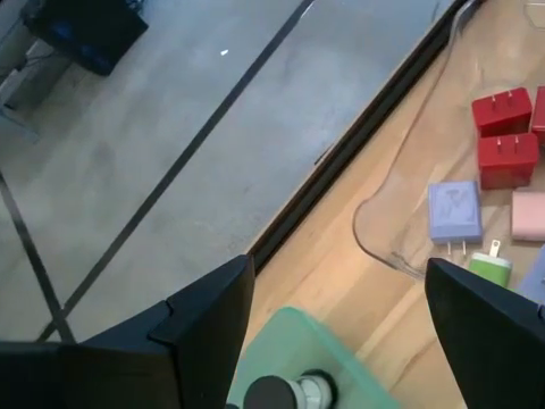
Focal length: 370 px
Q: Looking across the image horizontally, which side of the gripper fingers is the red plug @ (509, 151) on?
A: right
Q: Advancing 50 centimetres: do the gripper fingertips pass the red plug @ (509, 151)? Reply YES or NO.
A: YES.
